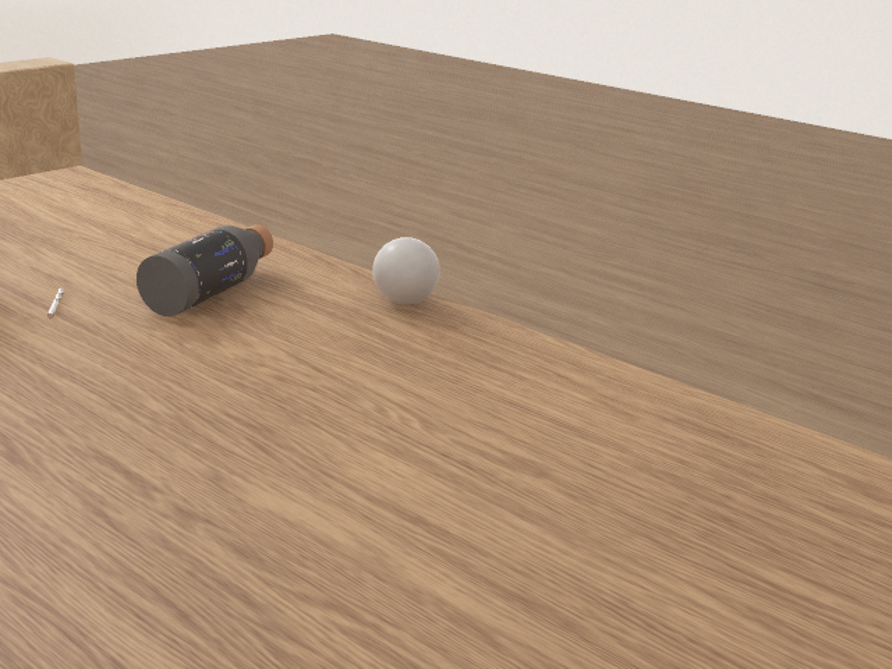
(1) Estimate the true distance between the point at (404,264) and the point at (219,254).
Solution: Approx. 159 millimetres.
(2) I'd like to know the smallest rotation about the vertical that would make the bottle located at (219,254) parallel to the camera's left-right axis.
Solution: Approx. 64°.
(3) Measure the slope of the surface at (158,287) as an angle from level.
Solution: Approx. 90°.
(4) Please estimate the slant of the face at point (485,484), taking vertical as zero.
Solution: Approx. 90°.
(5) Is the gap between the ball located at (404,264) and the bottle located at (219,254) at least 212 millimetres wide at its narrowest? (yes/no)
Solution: No.
